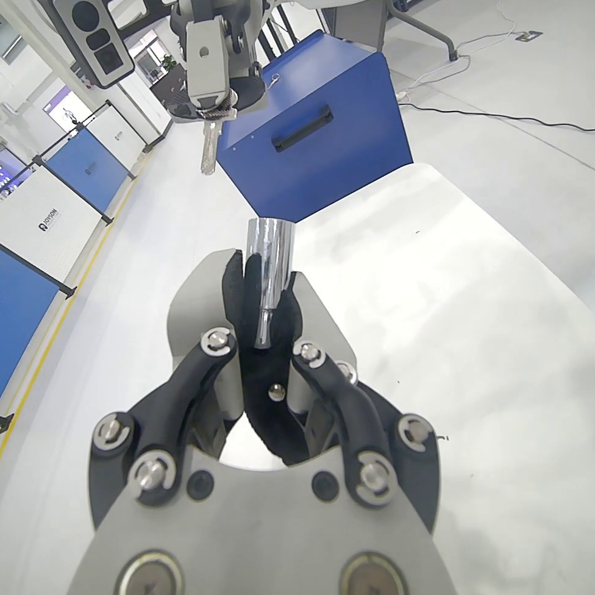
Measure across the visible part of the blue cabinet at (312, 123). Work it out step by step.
Physical size ~ 40.3 cm
Opposite edges: (224, 169), (390, 83)
Size in the image = sqrt((390 - 224)**2 + (169 - 83)**2) = 187 px
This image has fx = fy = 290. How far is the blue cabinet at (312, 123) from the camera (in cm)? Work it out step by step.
Distance = focal length * physical size / size in the image = 290 * 40.3 / 187 = 62.5 cm
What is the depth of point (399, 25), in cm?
287.9
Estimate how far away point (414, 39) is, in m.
2.509
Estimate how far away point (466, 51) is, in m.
1.945
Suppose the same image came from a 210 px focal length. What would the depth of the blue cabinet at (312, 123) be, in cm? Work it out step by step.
Distance = focal length * physical size / size in the image = 210 * 40.3 / 187 = 45.3 cm
